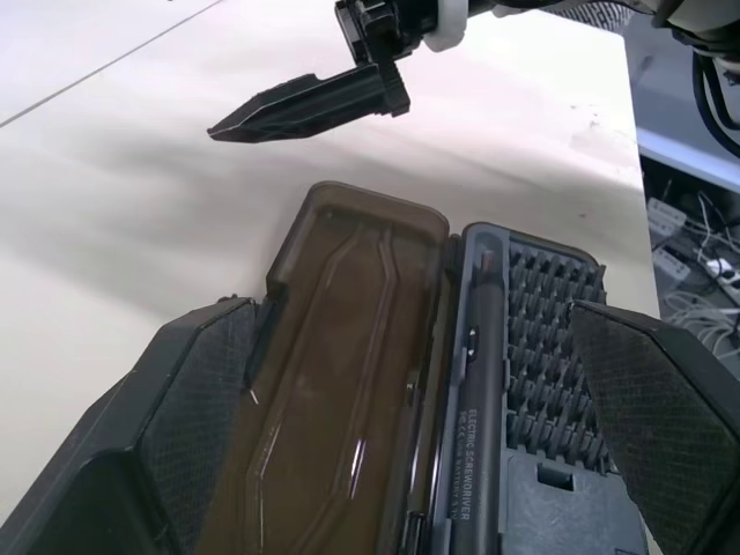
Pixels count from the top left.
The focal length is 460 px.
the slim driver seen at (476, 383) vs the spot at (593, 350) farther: slim driver seen at (476, 383)
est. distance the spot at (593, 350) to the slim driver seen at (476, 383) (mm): 95
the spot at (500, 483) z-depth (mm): 163
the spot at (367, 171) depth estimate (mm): 290
